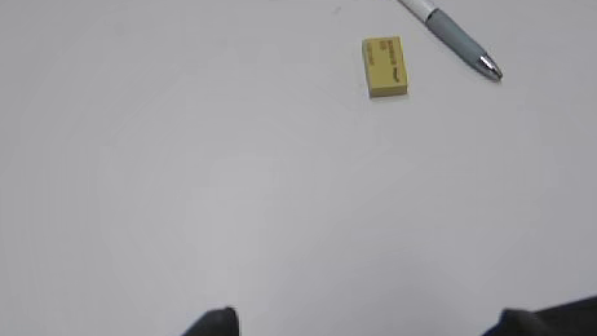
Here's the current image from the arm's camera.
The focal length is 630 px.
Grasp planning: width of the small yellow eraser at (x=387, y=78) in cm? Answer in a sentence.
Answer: To fit around the small yellow eraser at (x=387, y=78), the fingers should spread 2.1 cm.
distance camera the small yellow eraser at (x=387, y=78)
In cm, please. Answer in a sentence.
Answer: From where the picture was taken, the small yellow eraser at (x=387, y=78) is about 35.1 cm away.
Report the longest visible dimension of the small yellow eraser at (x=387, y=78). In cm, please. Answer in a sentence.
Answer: The longest side of the small yellow eraser at (x=387, y=78) is approximately 3.4 cm.
